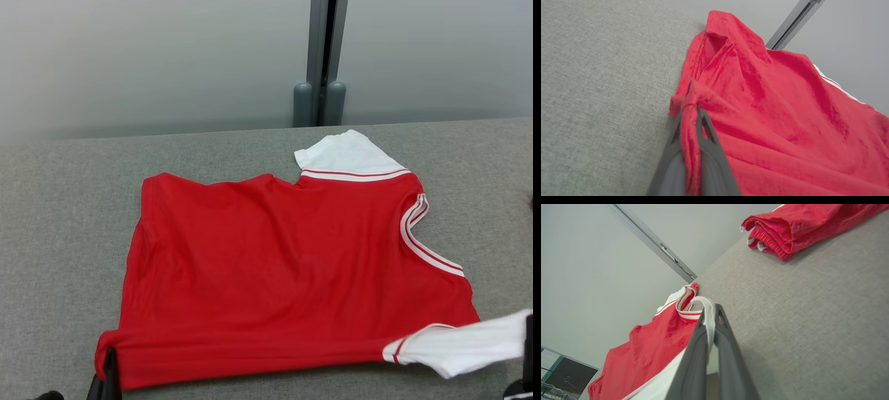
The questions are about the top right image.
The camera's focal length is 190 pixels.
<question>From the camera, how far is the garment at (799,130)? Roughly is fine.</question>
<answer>21 centimetres.</answer>
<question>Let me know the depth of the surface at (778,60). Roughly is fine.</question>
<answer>33 centimetres.</answer>
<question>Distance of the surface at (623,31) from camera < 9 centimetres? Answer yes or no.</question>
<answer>No.</answer>
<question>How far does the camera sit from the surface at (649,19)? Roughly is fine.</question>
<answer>24 centimetres.</answer>
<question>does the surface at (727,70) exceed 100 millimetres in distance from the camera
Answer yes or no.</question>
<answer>Yes.</answer>
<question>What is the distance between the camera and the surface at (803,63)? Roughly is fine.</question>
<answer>32 centimetres.</answer>
